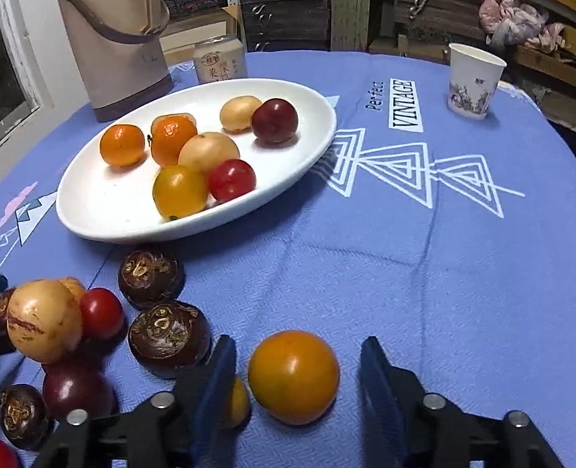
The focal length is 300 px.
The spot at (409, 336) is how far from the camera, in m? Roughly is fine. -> 0.13 m
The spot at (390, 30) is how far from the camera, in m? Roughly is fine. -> 1.30 m
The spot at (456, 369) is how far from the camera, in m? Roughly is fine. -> 0.12 m
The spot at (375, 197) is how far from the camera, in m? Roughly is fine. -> 0.21 m
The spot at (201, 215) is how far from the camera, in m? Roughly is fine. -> 0.16 m
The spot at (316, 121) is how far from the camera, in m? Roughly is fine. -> 0.25 m
